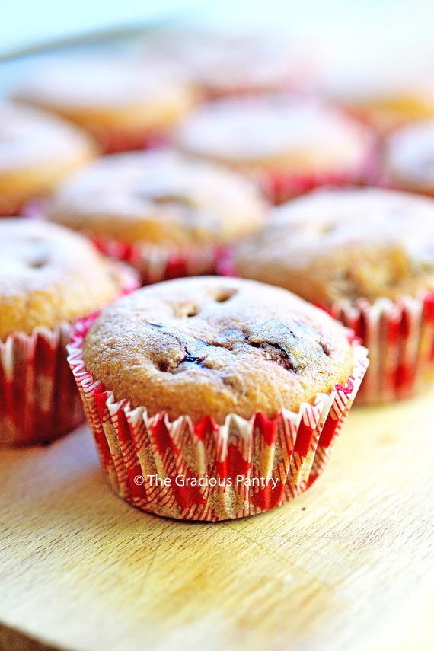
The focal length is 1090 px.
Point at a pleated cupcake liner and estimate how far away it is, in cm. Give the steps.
Location: (212, 450)
Endpoints: (97, 445), (328, 452)
Apparent size = sqrt((328 - 97)^2 + (452 - 445)^2) = 231 px
Physical size: about 5.6 cm
Depth = focal length * physical size / apparent size = 1090 * 5.6 / 231 = 26.4 cm
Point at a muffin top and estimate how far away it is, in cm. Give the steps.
Location: (215, 349)
Endpoints: (85, 345), (350, 352)
Apparent size = sqrt((350 - 85)^2 + (352 - 345)^2) = 265 px
Physical size: about 6.6 cm
Depth = focal length * physical size / apparent size = 1090 * 6.6 / 265 = 27.1 cm
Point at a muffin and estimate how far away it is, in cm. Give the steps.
Location: (215, 395)
Endpoints: (82, 397), (356, 388)
Apparent size = sqrt((356 - 82)^2 + (397 - 388)^2) = 274 px
Physical size: about 6.7 cm
Depth = focal length * physical size / apparent size = 1090 * 6.7 / 274 = 26.7 cm
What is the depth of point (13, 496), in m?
0.282
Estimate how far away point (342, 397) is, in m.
0.265
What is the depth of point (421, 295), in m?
0.315
